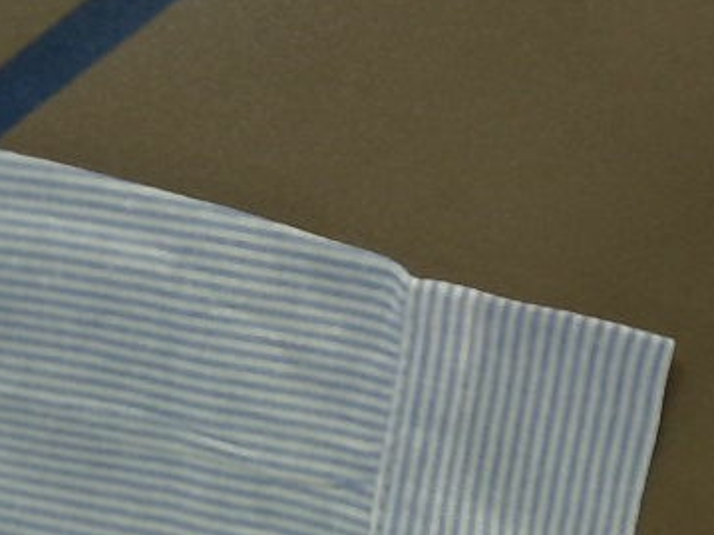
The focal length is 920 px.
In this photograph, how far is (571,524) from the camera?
15.4cm

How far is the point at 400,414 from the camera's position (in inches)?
6.26

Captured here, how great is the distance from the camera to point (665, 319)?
0.153 meters

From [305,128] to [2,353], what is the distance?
0.070m

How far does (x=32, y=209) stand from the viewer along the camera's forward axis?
173mm

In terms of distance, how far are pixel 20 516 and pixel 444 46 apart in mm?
115

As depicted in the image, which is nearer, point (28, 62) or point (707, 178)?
point (707, 178)

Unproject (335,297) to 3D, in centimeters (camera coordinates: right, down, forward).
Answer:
(-0.4, 0.5, 16.2)

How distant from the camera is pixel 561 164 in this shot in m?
0.157

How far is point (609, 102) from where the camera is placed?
156mm

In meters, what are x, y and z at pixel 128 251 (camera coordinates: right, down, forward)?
(-0.041, -0.003, 0.170)

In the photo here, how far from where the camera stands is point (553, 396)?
15.5cm

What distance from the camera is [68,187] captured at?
0.172 metres

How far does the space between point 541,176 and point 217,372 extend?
0.067 m

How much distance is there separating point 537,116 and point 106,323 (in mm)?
85

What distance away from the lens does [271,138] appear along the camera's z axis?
0.166 metres

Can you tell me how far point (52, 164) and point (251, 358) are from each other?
0.051 meters

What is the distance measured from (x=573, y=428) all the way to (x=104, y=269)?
8.9cm

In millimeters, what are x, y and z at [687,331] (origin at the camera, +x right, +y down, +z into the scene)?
(56, 11, 152)
